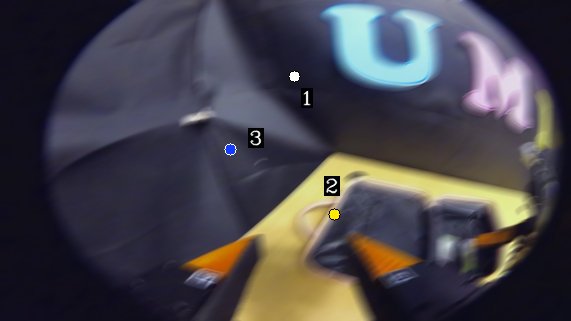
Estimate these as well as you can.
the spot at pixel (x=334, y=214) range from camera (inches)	13.4
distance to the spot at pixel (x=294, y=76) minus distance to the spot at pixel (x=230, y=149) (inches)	-3.5
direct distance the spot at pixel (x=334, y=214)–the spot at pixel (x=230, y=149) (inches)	17.0
